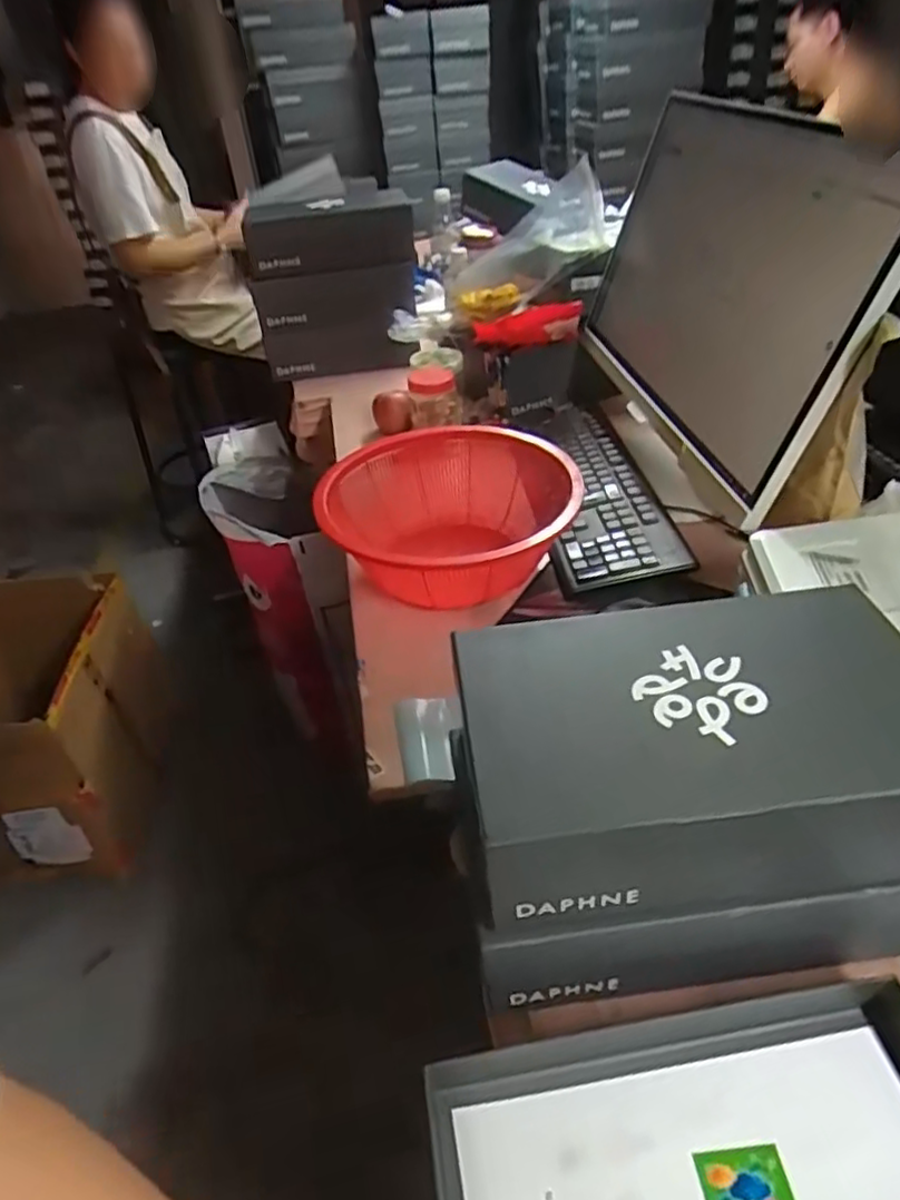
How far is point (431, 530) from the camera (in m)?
0.818
